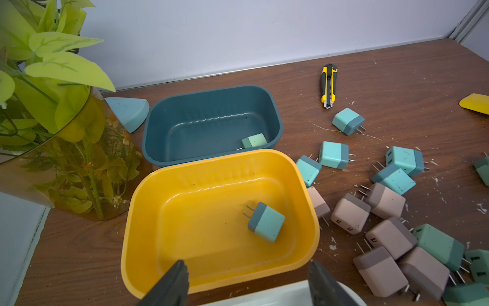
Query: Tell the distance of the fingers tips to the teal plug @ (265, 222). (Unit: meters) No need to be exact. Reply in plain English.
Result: Something like 0.16 meters.
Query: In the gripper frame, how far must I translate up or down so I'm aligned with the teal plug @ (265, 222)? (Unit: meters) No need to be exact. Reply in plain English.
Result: Move 0.09 meters down.
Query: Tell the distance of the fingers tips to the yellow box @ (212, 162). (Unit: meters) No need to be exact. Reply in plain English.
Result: Something like 0.20 meters.
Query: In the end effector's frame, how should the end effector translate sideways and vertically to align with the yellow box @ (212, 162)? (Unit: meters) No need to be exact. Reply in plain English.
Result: Shift 0.05 meters left and 0.03 meters down.
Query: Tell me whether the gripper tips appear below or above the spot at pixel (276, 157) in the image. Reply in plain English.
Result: The gripper tips appear below the spot at pixel (276, 157) in the image.
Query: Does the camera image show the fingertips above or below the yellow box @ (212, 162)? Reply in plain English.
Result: The fingertips appear below the yellow box @ (212, 162) in the camera image.
